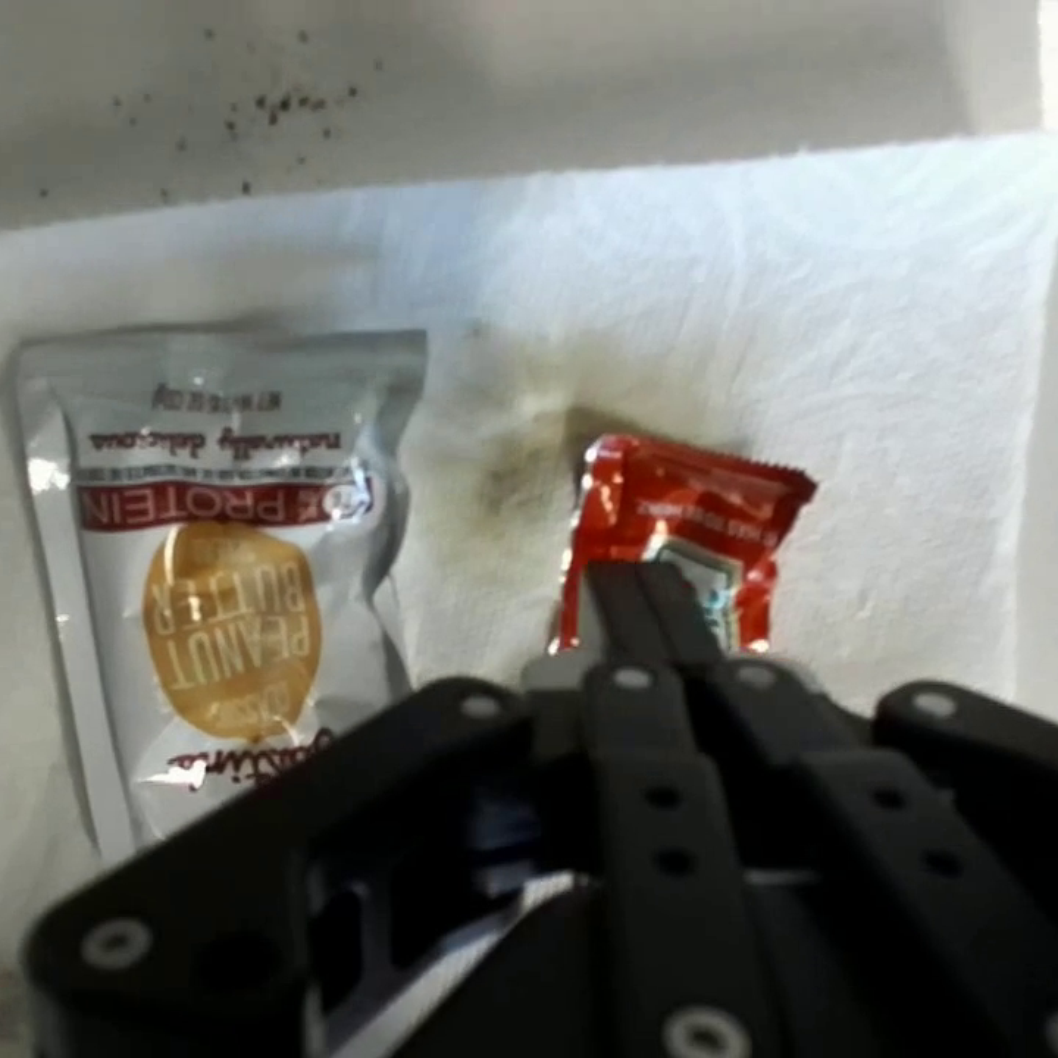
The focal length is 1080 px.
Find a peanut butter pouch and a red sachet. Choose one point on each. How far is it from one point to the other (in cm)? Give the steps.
Peanut butter pouch: at (210, 438), depth ≈ 17.9 cm
Red sachet: at (694, 509), depth ≈ 18.6 cm
Gap in the image plane ≈ 8.3 cm
Depth gap = 18.6 - 17.9 = 0.7 cm
Total distance = sqrt(gap in the image plane^2 + depth gap^2) = sqrt(8.3^2 + 0.7^2) = 8.3 cm
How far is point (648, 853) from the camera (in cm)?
9.1
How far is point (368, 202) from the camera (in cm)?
17.1
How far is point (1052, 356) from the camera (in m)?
0.19
